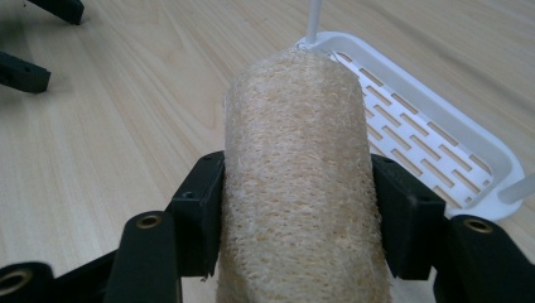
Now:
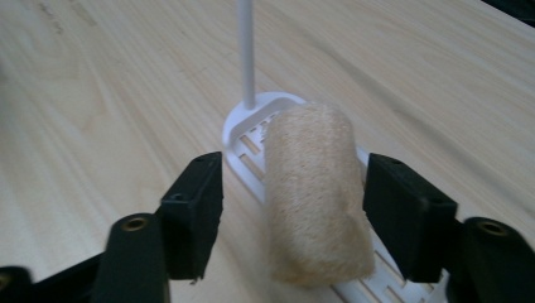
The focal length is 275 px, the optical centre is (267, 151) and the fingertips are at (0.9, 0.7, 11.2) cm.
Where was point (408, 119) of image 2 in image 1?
[453, 62]
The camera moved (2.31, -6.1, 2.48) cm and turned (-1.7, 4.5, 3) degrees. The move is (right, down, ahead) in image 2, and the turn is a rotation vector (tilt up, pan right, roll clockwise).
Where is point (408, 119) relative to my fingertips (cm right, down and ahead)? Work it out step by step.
In image 1: (453, 62)
Lens distortion: small
Corrected for the turn = (453, 62) rotated by (1.7, -4.5, -3) degrees = (420, 49)
Shift in y = 49 - 119 = -70 px
Pixels from centre = 49 - 151 = -102 px
Depth = (focal length * move down - pixels from centre * move ahead) / shift = (275 * (-6.1) - (-102) * 2.48) / (-70) = (-1677.5 - (-252.96)) / (-70) = -1424.54 / (-70) = 20.4 cm
Right of the camera = (x - centre x) * depth / focal length = (408 - 267) * 20.4 / 275 = 10.5 cm
Down from the camera = (y - centre y) * depth / focal length = (119 - 151) * 20.4 / 275 = -2.4 cm
Offset = (right, down, depth) - fingertips = (10.5, -2.4, 20.4) - (0.9, 0.7, 11.2) = (9.6, -3.1, 9.2) cm
Between the fingers? no
